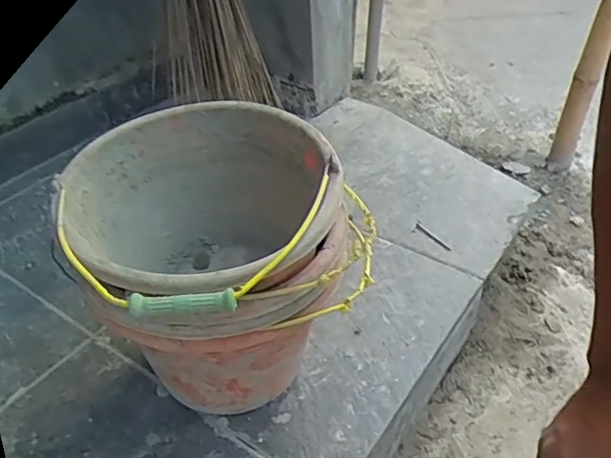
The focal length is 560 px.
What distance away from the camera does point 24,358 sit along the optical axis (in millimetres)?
780

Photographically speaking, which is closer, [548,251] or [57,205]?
[57,205]

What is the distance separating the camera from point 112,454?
25.54 inches

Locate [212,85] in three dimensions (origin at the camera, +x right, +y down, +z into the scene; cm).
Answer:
(-20.4, -31.4, 121.8)

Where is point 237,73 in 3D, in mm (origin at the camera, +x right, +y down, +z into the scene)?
(-144, -327, 1168)

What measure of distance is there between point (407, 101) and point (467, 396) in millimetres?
1098

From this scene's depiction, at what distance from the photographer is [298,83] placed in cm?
125.0

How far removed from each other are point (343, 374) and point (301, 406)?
7.1cm

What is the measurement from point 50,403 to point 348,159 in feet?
2.289

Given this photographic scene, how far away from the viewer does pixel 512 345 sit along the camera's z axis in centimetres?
86.6

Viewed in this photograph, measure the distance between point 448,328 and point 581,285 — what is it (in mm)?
415

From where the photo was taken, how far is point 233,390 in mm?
631

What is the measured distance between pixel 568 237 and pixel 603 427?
95.4cm

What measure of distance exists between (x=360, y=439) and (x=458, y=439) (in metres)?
0.186

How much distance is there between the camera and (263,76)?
120.7 cm

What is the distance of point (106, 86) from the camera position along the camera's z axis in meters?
1.326

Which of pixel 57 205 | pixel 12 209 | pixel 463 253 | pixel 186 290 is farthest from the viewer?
pixel 12 209

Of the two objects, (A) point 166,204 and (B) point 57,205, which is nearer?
(B) point 57,205

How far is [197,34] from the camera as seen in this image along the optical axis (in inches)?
46.03

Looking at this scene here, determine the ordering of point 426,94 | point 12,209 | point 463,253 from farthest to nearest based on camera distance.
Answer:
point 426,94 > point 12,209 > point 463,253

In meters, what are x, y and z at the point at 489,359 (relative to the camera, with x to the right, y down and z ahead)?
(0.282, 0.199, 0.849)

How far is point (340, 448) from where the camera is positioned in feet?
2.087

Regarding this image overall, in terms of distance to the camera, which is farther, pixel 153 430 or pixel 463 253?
pixel 463 253
